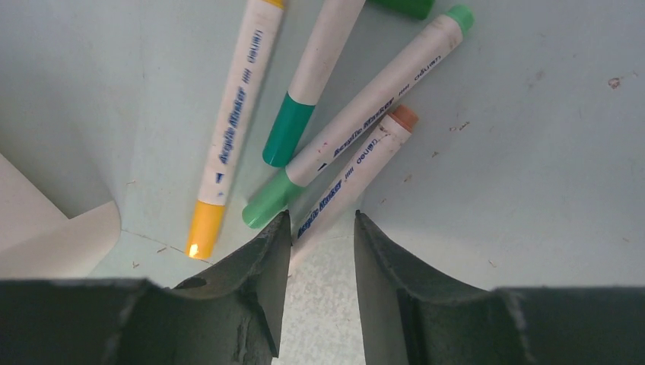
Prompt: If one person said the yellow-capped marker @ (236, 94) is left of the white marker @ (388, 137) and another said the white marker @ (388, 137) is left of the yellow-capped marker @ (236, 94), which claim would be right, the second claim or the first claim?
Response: the first claim

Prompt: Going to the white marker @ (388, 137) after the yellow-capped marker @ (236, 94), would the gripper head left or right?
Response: right

